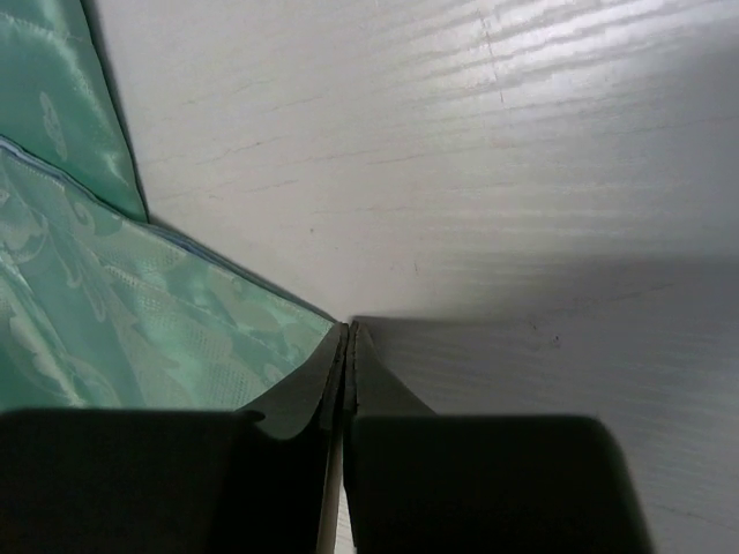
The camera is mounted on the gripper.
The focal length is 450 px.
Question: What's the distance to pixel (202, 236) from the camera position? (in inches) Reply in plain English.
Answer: Roughly 6.9 inches from the viewpoint.

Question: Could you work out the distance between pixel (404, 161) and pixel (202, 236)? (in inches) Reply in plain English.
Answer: About 3.7 inches apart.

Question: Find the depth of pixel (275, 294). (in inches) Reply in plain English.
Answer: Pixel (275, 294) sits about 6.4 inches away.

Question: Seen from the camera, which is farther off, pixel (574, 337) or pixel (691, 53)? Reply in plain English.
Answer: My answer is pixel (574, 337).

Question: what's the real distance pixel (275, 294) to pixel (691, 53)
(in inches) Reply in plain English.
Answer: I'd say 5.2 inches.

